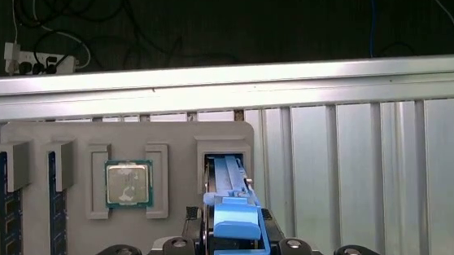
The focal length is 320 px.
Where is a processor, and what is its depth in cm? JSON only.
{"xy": [128, 184], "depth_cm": 25.3}
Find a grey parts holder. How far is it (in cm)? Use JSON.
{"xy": [220, 134], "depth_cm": 26.6}
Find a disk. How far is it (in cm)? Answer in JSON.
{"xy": [235, 223], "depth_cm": 12.1}
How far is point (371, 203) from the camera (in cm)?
28.2
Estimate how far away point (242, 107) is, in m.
0.276
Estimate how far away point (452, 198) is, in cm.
28.4
